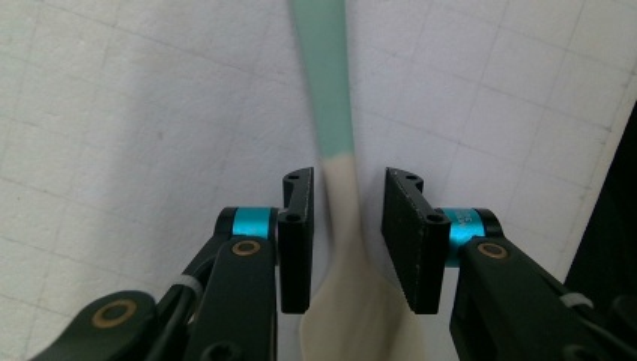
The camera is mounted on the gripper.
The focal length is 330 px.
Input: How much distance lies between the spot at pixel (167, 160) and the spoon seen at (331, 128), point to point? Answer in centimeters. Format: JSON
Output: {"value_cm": 5.6}
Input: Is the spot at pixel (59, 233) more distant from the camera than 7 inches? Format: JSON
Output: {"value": false}
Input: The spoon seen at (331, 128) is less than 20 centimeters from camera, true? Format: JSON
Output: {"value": true}
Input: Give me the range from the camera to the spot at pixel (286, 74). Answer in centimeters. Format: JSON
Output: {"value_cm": 10.7}
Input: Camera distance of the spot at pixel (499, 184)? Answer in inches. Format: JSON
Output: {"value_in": 4.3}
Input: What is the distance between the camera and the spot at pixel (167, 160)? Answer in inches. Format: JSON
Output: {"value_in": 4.3}
